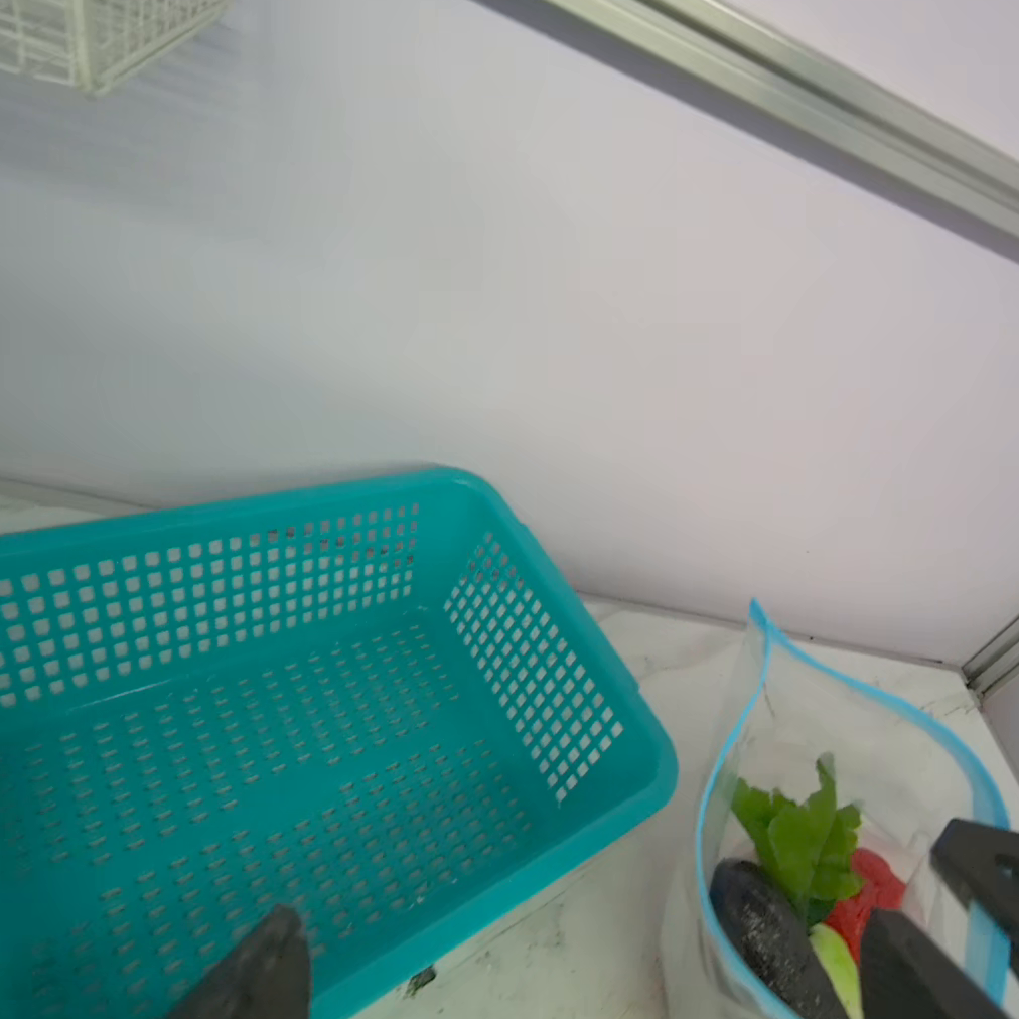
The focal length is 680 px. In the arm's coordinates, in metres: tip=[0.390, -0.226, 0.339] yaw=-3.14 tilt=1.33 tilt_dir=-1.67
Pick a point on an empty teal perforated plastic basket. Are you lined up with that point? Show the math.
Empty teal perforated plastic basket: at (117, 534)
Going straight down, the gripper lands: below the image
Error right in the image ≈ -0.181 m
Error up in the image ≈ 0.240 m
Image right, in the arm's axes = (cos(yaw), sin(yaw)) = (cos(-3.14), sin(-3.14)) = (-1.000, -0.002)
Image up, in the arm's axes = (-sin(yaw), cos(yaw)) = (0.002, -1.000)
Move = error right × image right + error up × image up = -0.181 × (-1.000, -0.002) + 0.240 × (0.002, -1.000) = (0.181, -0.240) m
Target = tip + move = (0.390, -0.226) + (0.181, -0.240) = (0.571, -0.466) m
Distance to move = √(0.181² + (-0.240)²) = 0.301 m
Lined up (within 0.02 m)? 0.301 ≥ 0.02, so no
